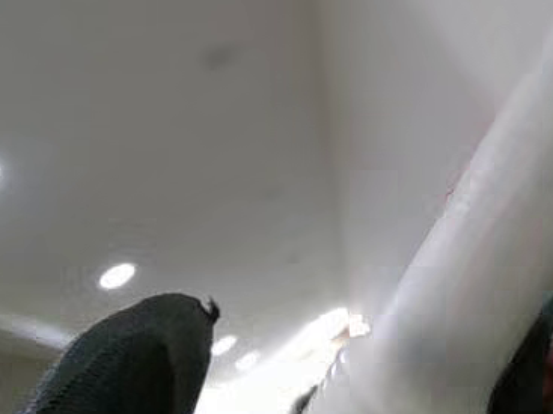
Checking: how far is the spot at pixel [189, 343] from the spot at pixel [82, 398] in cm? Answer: 2.2
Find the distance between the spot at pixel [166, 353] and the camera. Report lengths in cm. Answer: 8.2
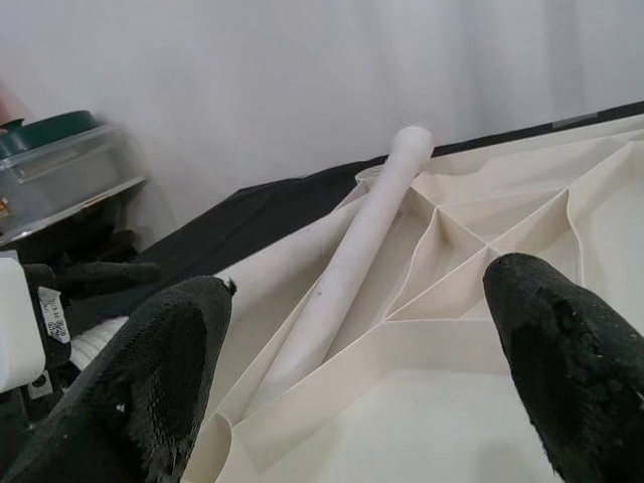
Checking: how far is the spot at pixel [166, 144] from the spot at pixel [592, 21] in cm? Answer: 79.5
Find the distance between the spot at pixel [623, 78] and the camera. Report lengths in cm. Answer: 51.8
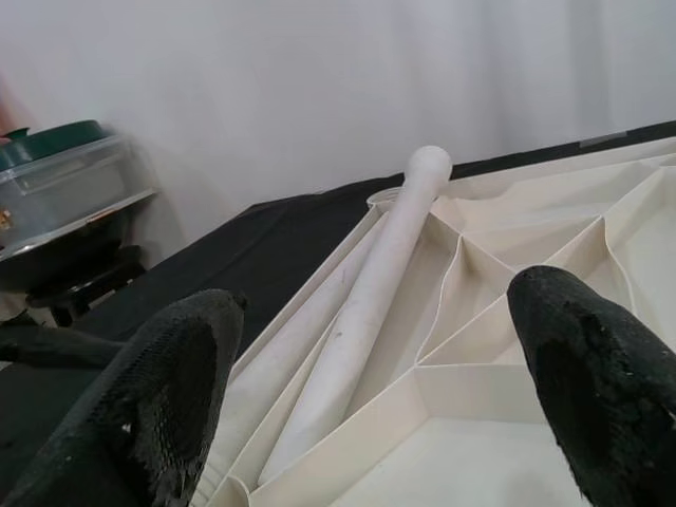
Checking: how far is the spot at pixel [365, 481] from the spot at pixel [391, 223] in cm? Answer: 22.7
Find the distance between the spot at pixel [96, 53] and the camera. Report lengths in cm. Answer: 87.6
